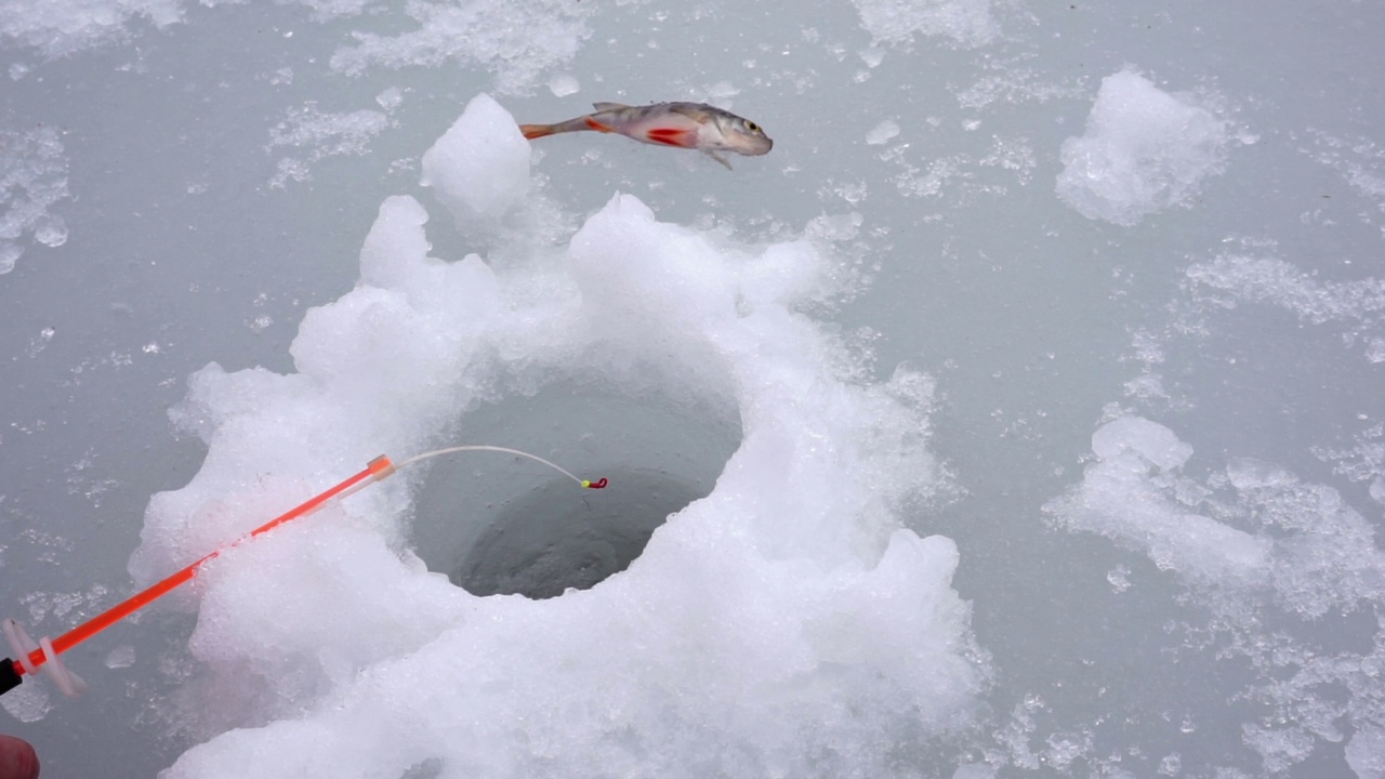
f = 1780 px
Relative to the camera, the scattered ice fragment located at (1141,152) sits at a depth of 29 in.
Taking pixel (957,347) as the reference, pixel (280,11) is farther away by 5 in.
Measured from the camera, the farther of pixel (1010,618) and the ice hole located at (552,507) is the ice hole located at (552,507).
